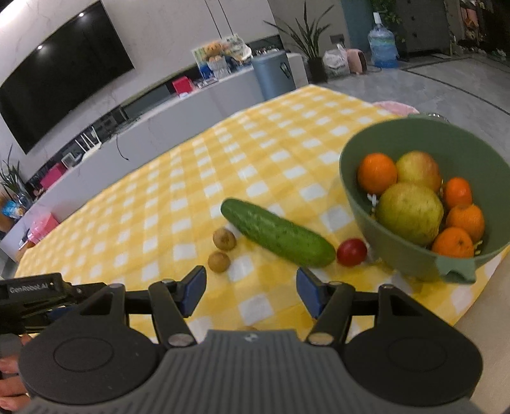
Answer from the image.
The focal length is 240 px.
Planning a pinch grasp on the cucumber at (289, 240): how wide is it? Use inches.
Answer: 1.4 in
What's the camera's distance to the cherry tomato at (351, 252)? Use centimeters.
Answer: 20.5 cm
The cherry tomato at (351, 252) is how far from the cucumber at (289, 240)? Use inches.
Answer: 2.4 in
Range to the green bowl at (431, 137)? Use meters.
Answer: 0.213 m
